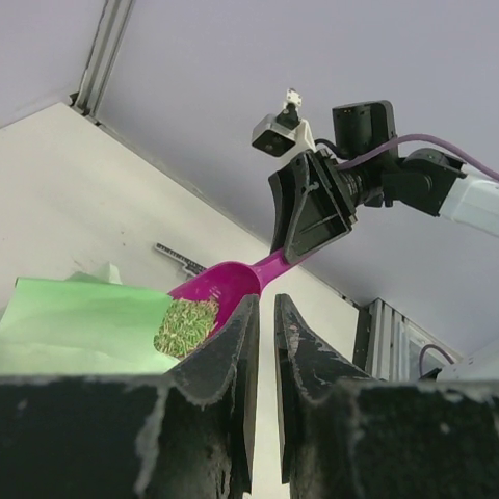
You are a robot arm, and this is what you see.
Please report the left/right offset of the magenta scoop from the gripper. (in centimetres) A rough figure will do.
Left by 4 cm.

what's the forward distance to the magenta scoop from the fingertips along the gripper's axis
(in centimetres) A rough figure will do.
~14 cm.

